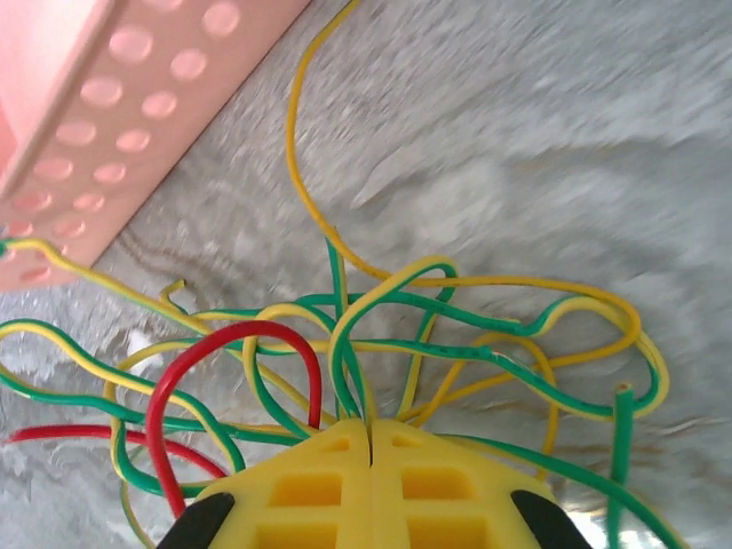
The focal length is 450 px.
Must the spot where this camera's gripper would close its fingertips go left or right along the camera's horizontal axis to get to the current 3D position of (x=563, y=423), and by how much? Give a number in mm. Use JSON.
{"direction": "right", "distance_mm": 41}

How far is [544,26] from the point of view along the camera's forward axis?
0.298 ft

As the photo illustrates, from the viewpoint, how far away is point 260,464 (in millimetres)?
73

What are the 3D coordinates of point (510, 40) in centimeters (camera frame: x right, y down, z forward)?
(3.1, -5.0, 9.5)

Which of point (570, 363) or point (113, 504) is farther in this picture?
point (113, 504)

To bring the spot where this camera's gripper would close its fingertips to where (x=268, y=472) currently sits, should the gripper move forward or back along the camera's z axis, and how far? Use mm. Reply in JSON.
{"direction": "back", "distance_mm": 23}

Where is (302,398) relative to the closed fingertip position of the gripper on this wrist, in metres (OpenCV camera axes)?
(-0.020, 0.000, 0.034)

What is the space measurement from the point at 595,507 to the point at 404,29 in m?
0.116

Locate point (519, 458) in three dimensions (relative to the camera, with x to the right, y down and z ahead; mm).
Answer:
(33, 40, 97)

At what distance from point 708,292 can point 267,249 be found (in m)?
0.107

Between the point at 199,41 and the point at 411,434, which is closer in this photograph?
the point at 411,434

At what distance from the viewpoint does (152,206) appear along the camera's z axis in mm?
159

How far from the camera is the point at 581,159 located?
0.090 metres

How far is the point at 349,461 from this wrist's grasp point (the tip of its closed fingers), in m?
0.021

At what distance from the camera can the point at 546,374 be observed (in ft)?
0.314

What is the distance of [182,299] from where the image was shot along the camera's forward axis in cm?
15.5

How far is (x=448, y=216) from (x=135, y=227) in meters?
0.121

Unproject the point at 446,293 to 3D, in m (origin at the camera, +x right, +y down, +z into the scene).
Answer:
(0.019, 0.004, 0.105)

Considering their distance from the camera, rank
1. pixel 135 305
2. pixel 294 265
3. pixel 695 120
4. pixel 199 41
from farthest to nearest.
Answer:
pixel 135 305
pixel 294 265
pixel 199 41
pixel 695 120

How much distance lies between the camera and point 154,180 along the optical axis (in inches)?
5.70

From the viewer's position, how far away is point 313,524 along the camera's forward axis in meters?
0.059

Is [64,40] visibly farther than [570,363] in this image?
Yes

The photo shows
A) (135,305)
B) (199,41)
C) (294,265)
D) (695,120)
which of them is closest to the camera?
(695,120)

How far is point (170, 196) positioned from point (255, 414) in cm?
8.0

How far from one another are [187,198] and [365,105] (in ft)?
0.237

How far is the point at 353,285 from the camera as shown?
4.69 inches

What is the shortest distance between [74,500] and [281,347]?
0.157m
